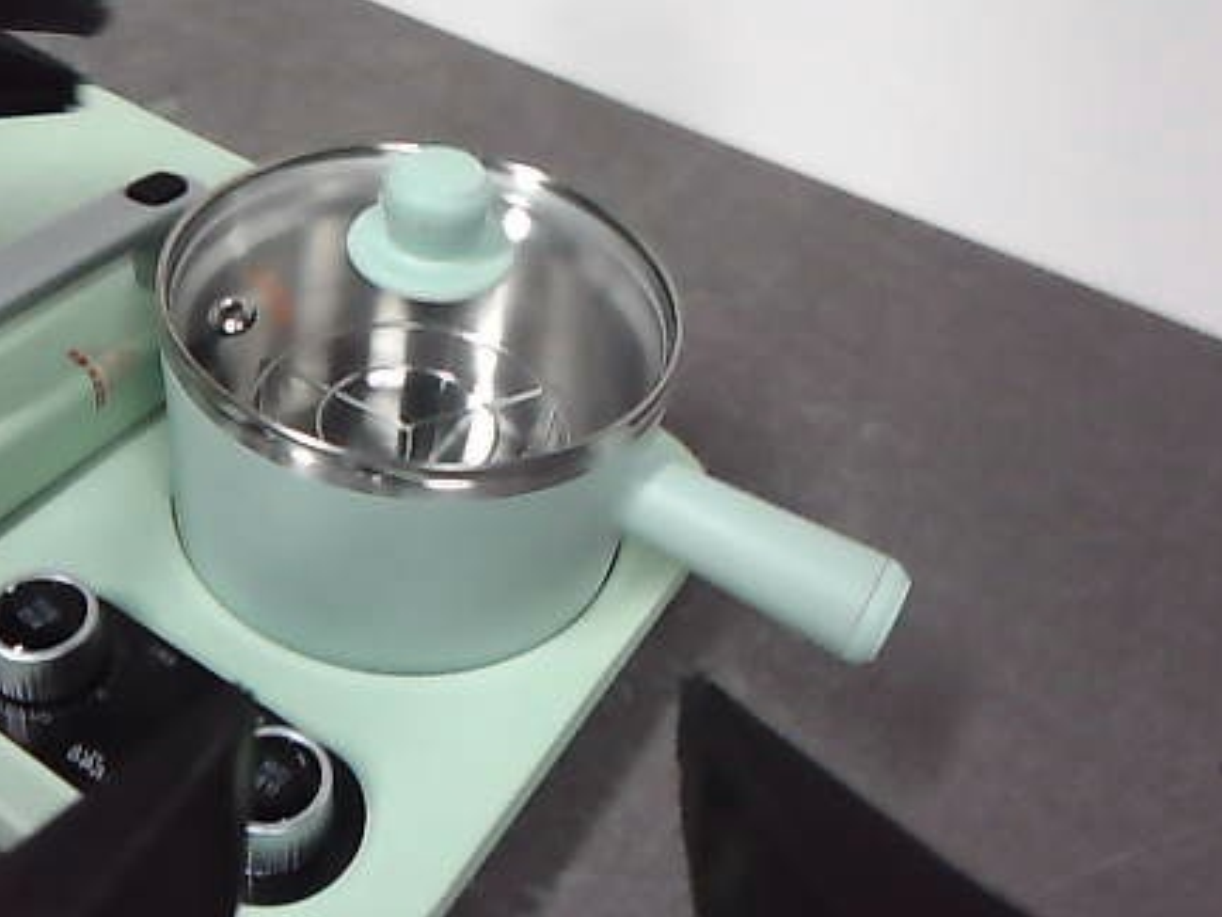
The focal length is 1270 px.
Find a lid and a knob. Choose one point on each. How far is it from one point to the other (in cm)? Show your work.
Lid: at (388, 280), depth: about 35.5 cm
Knob: at (40, 622), depth: about 35.9 cm
Difference in the image plane: about 13.7 cm
Depth difference = 35.9 - 35.5 = 0.4 cm
Straight-line distance = sqrt(difference in the image plane^2 + depth difference^2) = sqrt(13.7^2 + 0.4^2) = 13.7 cm
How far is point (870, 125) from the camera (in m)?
0.719
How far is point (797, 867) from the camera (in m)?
0.087
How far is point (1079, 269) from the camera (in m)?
0.698
